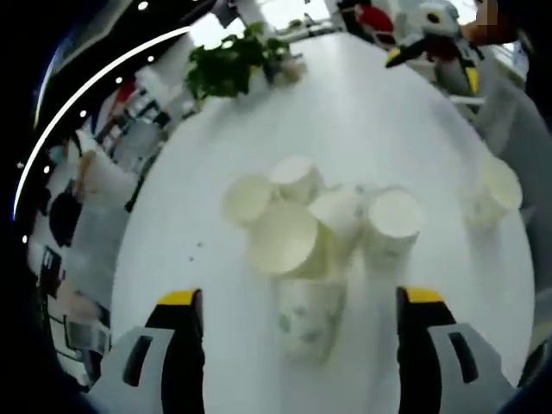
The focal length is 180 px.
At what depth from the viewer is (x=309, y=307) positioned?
5.96 inches

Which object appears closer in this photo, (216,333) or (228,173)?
(216,333)

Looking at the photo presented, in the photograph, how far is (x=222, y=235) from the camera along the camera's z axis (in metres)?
0.311

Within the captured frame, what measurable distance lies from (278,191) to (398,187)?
17.4 cm

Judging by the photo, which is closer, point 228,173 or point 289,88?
point 228,173

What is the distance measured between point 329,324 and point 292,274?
0.064 m

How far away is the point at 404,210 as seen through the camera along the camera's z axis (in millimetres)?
141

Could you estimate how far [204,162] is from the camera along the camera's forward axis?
467mm

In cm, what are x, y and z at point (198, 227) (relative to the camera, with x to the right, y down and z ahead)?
(-20.1, 3.1, 34.6)

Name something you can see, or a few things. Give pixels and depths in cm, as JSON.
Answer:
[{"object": "tall printed cup", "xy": [308, 315], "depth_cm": 14.9}, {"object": "wide-mouthed cup", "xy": [282, 239], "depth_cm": 17.1}]

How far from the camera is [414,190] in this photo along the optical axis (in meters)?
0.226

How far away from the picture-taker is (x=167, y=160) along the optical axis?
0.636 m

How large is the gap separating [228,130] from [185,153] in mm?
218

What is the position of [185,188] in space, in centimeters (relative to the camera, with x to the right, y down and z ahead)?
(-30.8, -6.7, 44.6)

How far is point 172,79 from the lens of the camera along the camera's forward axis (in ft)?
11.007

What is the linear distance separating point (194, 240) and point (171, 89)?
5.851 meters

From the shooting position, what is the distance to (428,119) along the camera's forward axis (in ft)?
0.899
